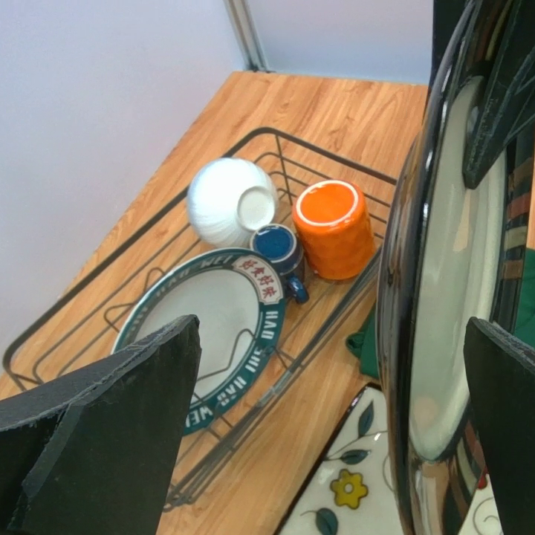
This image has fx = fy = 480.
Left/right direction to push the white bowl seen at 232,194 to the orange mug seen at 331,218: right.
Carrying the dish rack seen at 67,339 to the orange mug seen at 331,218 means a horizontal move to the right in the frame.
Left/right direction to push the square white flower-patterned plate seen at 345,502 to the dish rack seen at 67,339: left.
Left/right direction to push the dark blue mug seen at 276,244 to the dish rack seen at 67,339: left.
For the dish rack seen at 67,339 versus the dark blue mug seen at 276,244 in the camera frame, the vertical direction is down.
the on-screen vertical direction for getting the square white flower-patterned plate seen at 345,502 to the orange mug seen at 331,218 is up
